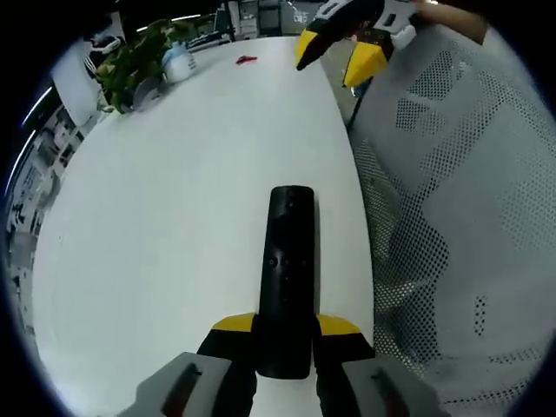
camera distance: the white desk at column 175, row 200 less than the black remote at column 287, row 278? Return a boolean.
false
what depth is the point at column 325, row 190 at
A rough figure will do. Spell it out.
seventeen centimetres
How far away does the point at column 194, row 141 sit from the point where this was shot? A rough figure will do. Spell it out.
twenty-two centimetres
